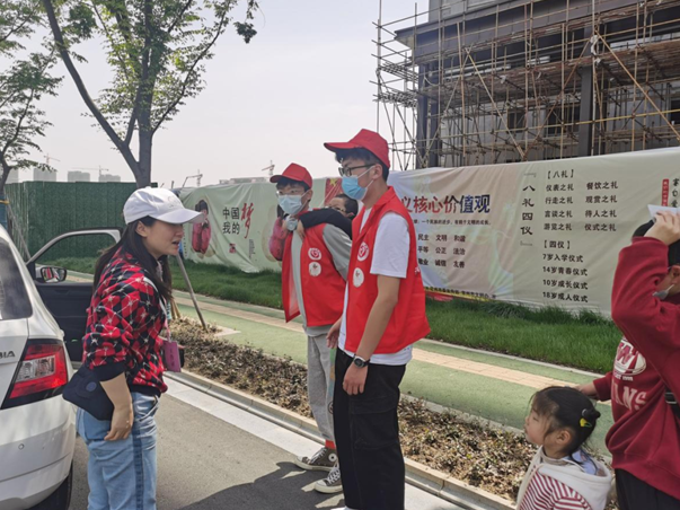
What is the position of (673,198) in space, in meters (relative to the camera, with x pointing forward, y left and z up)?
(7.10, -4.15, 0.71)

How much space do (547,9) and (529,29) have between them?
0.80m

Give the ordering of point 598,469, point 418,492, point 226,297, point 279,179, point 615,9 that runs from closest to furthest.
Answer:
point 598,469 → point 418,492 → point 279,179 → point 226,297 → point 615,9

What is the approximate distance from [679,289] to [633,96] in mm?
16942

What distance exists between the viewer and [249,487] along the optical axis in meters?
3.53

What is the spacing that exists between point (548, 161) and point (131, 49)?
624 cm

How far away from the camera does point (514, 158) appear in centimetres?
1870

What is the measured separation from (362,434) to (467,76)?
1790cm

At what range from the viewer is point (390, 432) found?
2632mm

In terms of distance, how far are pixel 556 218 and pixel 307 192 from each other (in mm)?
5274

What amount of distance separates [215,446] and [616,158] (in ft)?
21.0

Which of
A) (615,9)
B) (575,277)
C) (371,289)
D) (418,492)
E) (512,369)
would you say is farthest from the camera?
(615,9)

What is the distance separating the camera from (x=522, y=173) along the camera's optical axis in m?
8.73

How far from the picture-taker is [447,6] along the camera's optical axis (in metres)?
18.4

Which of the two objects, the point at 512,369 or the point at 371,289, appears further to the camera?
the point at 512,369

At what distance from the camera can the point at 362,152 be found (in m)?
2.89

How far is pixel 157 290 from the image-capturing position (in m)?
2.19

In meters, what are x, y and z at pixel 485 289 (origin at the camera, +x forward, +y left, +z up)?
(9.21, -2.35, -0.56)

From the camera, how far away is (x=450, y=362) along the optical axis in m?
6.32

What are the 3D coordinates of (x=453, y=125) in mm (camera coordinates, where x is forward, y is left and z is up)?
(19735, -3951, 4482)

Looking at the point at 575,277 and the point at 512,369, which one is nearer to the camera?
the point at 512,369

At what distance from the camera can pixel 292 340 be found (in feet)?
24.9

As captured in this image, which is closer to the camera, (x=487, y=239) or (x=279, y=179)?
(x=279, y=179)
